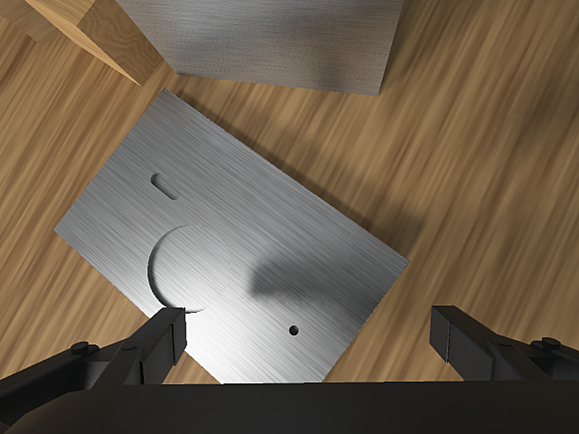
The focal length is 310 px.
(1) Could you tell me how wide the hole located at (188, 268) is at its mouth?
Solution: 52mm
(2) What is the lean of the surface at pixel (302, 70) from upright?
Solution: 0 degrees
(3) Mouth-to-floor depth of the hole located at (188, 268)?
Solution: 4mm
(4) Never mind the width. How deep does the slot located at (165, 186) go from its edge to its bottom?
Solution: 4mm
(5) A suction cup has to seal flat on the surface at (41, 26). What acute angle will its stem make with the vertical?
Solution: 90 degrees
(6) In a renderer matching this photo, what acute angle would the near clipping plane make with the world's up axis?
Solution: 79 degrees
